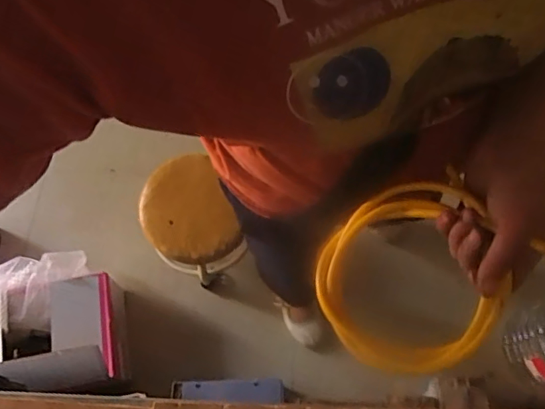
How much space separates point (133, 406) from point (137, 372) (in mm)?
777

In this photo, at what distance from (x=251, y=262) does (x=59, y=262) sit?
50.9 cm

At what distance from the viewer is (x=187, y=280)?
55.45 inches

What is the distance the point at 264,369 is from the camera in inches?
51.82

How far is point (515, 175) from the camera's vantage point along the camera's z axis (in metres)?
0.376

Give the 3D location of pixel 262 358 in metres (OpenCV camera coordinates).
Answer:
(-0.026, 0.411, 1.325)

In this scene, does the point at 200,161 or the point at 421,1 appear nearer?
the point at 421,1

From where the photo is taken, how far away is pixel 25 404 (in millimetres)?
537

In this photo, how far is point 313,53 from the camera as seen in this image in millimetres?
265

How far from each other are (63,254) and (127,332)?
0.263 metres

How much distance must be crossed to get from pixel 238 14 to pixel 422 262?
1.142 m

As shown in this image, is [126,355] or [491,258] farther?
[126,355]

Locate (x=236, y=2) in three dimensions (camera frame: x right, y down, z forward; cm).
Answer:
(-1.7, -9.5, 23.1)

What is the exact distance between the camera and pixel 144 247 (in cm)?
143.2

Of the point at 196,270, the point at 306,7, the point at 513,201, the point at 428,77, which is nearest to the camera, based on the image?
the point at 306,7

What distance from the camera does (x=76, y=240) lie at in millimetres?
1344

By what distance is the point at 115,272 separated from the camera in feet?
4.533

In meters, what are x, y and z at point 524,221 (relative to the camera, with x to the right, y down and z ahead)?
(0.188, 0.013, 0.366)

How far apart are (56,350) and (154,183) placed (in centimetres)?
45.9

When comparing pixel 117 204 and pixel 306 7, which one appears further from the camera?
pixel 117 204

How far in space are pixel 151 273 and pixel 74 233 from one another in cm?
23.3

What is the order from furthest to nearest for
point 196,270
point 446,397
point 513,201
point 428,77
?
1. point 196,270
2. point 446,397
3. point 513,201
4. point 428,77

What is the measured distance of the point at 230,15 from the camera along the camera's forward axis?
0.772 feet
